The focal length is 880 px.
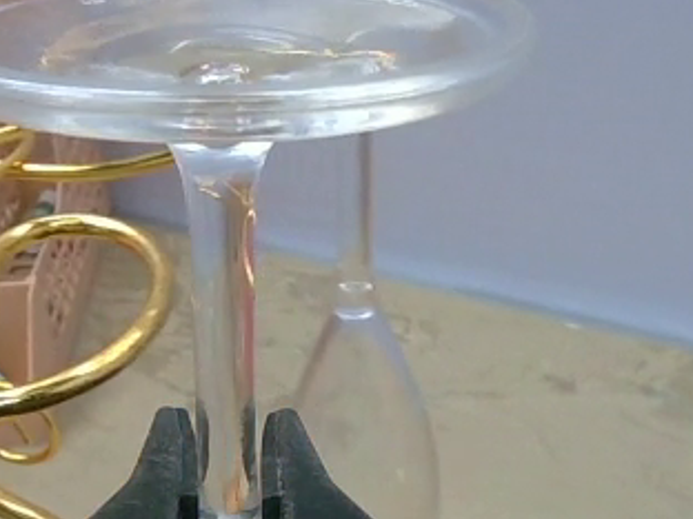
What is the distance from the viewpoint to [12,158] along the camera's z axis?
20.3 centimetres

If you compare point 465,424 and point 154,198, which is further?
point 154,198

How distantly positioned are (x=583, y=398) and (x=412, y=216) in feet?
0.664

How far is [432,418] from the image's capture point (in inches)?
22.86

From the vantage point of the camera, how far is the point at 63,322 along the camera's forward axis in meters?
0.615

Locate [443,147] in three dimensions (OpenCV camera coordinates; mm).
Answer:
(70, -83, 676)

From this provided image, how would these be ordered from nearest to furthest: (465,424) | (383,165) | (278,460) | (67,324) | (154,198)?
(278,460) → (465,424) → (67,324) → (383,165) → (154,198)

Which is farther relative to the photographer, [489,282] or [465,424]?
[489,282]

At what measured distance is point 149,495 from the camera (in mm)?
101

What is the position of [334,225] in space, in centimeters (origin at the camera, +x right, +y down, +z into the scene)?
(-1.2, -2.8, 74.3)

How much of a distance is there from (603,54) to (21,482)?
46.5 cm

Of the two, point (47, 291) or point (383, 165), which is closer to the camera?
point (47, 291)

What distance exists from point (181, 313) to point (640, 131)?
1.156 ft

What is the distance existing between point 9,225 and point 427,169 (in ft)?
1.183

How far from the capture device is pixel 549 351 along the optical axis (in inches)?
25.13

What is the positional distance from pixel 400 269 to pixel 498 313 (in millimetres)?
99

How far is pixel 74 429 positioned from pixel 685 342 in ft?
1.426

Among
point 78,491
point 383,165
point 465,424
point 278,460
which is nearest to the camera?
point 278,460

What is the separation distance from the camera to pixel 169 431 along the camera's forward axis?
128 mm

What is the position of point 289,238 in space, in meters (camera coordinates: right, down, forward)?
(-0.051, -0.018, 0.768)

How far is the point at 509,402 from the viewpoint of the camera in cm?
59.4

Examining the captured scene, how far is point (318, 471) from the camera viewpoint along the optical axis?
112 mm

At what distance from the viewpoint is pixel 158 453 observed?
0.118m
